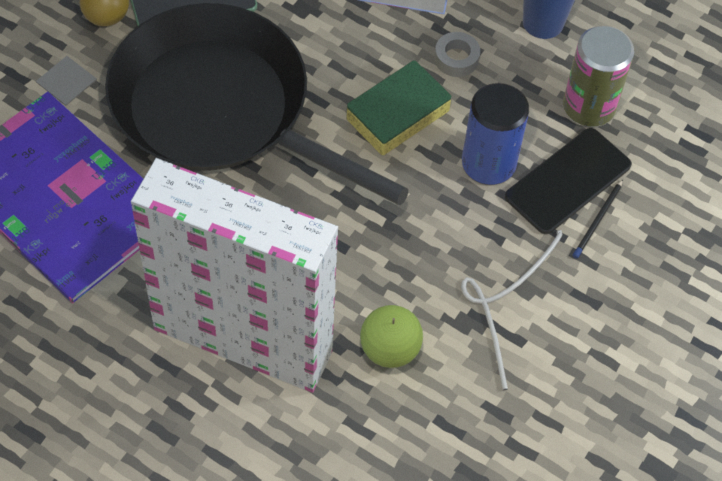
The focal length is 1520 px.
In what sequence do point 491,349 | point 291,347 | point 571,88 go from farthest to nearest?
point 571,88, point 491,349, point 291,347

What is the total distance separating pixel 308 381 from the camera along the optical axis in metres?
1.643

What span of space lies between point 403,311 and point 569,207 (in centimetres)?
26.6

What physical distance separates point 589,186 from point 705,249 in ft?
0.504

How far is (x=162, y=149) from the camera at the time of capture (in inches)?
71.33

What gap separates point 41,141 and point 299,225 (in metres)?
0.487

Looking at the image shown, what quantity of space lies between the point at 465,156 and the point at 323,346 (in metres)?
0.315

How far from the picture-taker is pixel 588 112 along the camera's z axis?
71.85 inches

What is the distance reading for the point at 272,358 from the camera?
5.347 ft

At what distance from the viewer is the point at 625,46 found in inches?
69.51

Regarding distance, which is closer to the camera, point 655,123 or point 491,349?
point 491,349

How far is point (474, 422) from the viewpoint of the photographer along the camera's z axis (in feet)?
5.427

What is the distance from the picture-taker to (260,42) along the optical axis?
1878 mm

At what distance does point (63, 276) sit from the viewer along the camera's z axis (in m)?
1.713

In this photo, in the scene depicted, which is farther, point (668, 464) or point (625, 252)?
point (625, 252)

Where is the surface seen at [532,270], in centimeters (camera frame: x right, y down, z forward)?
(19.6, 3.5, 174.5)

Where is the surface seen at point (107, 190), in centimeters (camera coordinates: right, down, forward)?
(-29.6, -5.8, 177.2)
